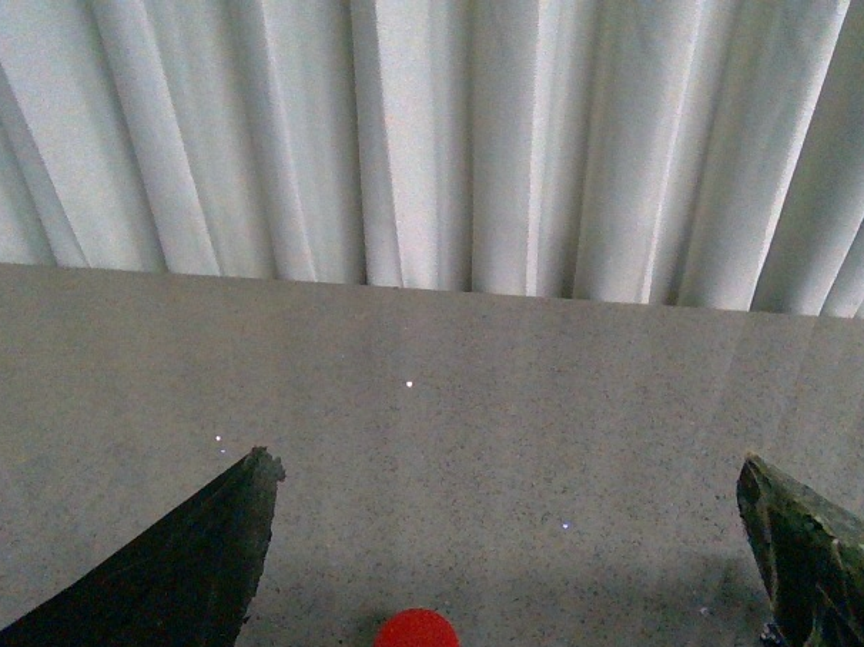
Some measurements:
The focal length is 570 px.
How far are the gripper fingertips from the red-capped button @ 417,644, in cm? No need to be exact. Something like 18 cm.
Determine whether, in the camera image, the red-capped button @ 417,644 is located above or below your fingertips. In the camera image, the red-capped button @ 417,644 is below the fingertips.
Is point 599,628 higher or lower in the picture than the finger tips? In the picture, point 599,628 appears lower than the finger tips.
